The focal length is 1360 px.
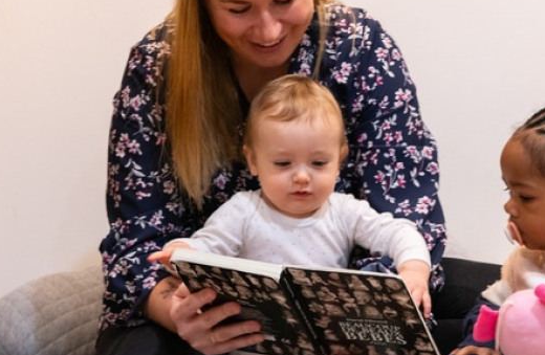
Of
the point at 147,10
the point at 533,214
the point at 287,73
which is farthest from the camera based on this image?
the point at 147,10

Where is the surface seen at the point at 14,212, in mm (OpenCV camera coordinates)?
(-501, 67, 2662)

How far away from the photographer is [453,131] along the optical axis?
2710 mm

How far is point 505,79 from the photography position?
2705 mm

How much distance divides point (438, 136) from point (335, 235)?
2.45 feet

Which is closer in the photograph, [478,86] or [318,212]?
[318,212]

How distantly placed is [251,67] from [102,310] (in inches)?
19.2

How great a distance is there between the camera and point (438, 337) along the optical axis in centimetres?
211

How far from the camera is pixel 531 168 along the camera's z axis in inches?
69.8

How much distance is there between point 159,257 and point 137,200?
25 cm

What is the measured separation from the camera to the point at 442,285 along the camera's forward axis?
2.20 metres

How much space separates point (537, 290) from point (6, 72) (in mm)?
1297

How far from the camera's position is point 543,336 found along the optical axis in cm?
169

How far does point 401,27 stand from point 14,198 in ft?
2.72

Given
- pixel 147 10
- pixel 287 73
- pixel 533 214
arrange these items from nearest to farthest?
1. pixel 533 214
2. pixel 287 73
3. pixel 147 10

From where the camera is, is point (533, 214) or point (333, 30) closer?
point (533, 214)

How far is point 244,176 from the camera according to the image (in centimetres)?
213

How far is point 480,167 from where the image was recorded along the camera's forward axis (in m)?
2.71

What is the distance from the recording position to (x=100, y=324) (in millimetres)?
2207

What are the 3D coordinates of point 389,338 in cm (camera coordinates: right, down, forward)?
(15, 20, 169)

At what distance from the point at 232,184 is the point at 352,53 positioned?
0.28m

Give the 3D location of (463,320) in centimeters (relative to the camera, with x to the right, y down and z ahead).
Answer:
(30, 23, 216)
